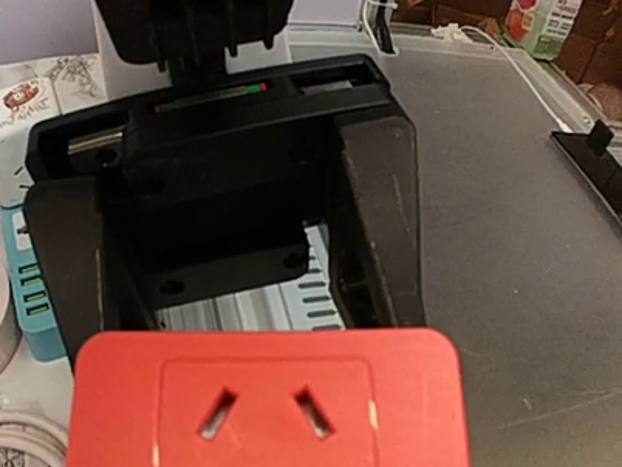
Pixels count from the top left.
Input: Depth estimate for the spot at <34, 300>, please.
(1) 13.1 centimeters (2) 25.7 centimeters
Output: (2) 25.7 centimeters
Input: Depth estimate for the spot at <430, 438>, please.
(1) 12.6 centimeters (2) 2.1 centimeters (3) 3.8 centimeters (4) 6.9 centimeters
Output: (4) 6.9 centimeters
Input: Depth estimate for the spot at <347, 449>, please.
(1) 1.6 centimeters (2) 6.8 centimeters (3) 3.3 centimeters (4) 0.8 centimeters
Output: (2) 6.8 centimeters
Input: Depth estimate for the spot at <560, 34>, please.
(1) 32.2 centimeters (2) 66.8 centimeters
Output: (2) 66.8 centimeters
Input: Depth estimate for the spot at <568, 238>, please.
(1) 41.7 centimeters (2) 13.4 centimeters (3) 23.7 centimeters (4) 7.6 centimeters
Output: (1) 41.7 centimeters
